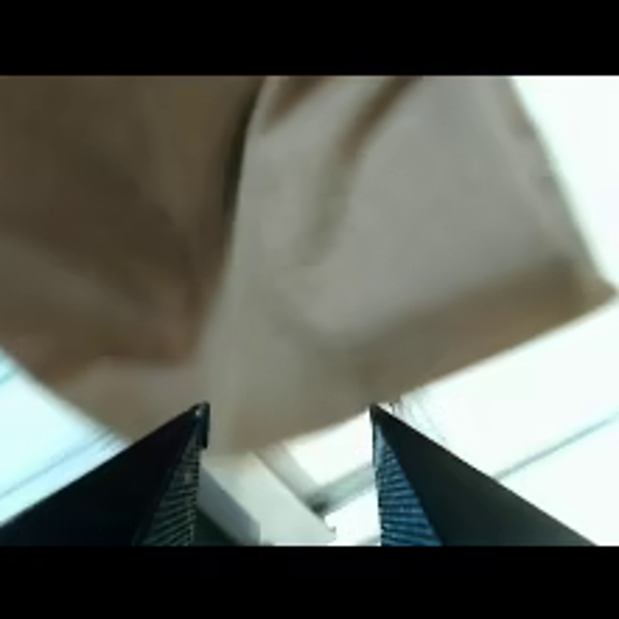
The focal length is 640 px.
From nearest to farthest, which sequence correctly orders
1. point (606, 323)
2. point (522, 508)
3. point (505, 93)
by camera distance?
point (522, 508), point (505, 93), point (606, 323)

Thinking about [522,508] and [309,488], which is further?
[309,488]

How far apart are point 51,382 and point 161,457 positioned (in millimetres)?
196

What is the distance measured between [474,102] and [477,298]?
0.338ft

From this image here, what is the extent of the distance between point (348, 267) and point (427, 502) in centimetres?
20.4

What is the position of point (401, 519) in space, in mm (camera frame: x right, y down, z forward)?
(20, 45, 137)

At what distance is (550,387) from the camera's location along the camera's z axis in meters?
0.42

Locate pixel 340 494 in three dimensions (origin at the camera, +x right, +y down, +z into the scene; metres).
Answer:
(0.020, 0.121, 0.416)

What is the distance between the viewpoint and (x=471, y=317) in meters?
0.35

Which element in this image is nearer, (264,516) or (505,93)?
(505,93)

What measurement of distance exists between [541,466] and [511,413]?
7.9 cm

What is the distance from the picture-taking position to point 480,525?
0.10 metres

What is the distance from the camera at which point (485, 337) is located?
1.185ft

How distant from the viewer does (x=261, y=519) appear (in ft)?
1.33

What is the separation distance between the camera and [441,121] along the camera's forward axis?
286 millimetres

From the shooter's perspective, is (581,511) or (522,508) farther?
(581,511)

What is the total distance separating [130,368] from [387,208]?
0.482ft

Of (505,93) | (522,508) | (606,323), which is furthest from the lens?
(606,323)

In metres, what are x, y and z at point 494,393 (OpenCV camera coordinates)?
(0.115, 0.053, 0.405)

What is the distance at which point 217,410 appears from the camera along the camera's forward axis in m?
0.34

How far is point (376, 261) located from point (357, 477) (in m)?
0.16

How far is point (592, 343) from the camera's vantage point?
40.6 cm

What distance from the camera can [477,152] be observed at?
29.9 cm
